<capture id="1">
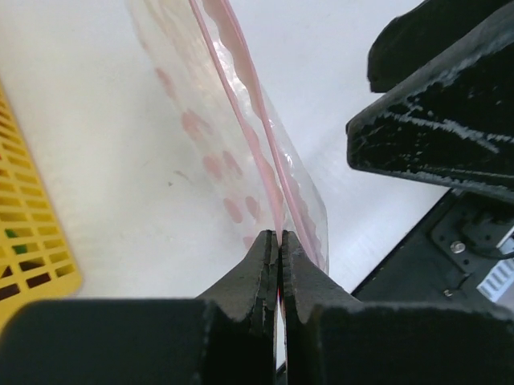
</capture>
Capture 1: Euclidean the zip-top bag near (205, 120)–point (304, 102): 12 centimetres
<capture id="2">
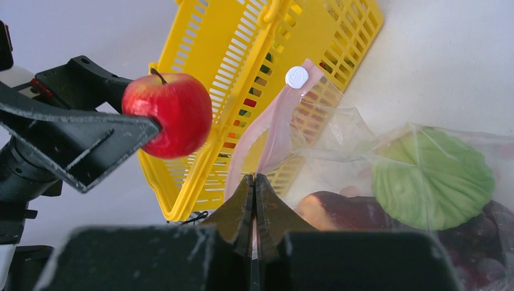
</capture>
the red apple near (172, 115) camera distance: 20 centimetres
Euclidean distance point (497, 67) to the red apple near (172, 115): 40 centimetres
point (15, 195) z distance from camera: 26 centimetres
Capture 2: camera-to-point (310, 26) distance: 34 centimetres
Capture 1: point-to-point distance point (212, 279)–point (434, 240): 26 centimetres
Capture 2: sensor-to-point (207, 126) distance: 23 centimetres
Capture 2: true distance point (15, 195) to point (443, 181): 46 centimetres
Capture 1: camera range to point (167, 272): 40 centimetres
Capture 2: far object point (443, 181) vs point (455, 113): point (455, 113)
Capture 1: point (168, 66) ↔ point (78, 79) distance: 10 centimetres
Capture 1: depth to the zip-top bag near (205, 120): 41 centimetres
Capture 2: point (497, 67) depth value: 32 centimetres
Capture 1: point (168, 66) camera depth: 42 centimetres
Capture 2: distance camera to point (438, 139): 33 centimetres
